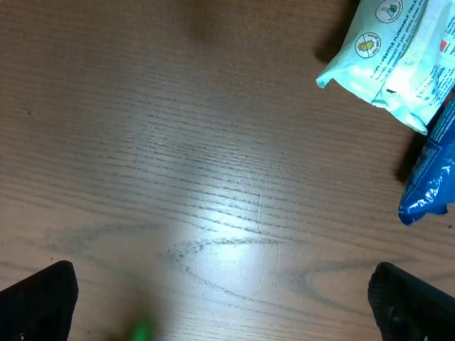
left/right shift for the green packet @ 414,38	right by 10.4cm
